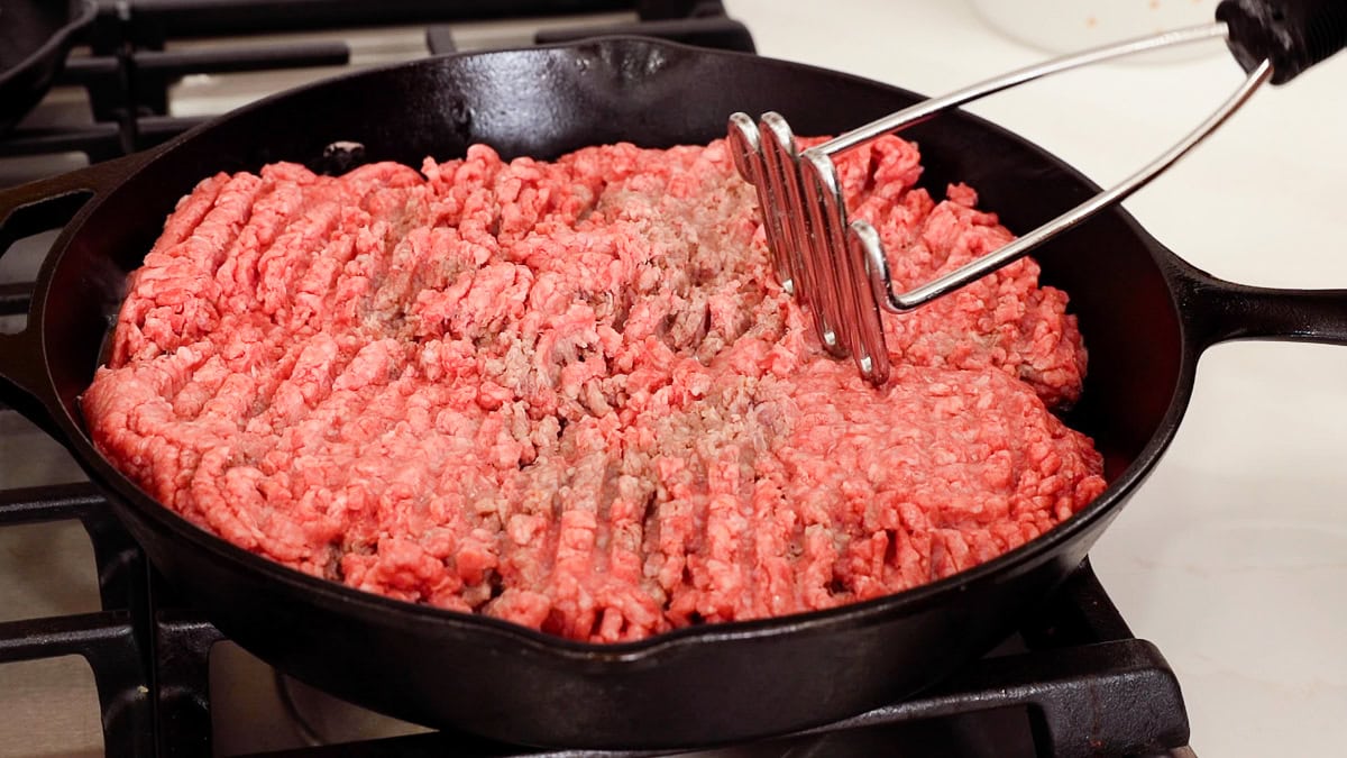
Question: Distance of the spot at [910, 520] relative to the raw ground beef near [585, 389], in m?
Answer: 0.11 metres

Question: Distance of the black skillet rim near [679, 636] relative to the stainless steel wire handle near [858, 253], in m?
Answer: 0.13 metres

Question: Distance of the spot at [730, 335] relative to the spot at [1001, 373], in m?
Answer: 0.08 metres

